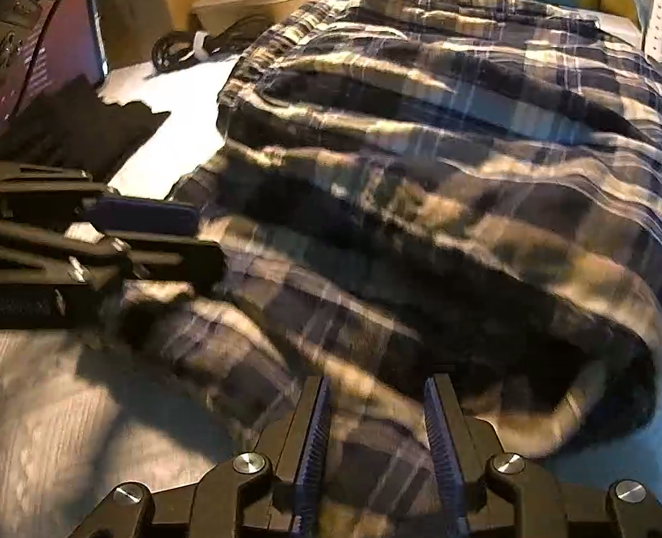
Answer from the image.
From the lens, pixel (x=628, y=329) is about 8 cm away.
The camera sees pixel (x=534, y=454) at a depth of 9 cm.
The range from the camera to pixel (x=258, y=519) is 7 cm.
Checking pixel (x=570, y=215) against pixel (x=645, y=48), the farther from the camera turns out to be pixel (x=645, y=48).
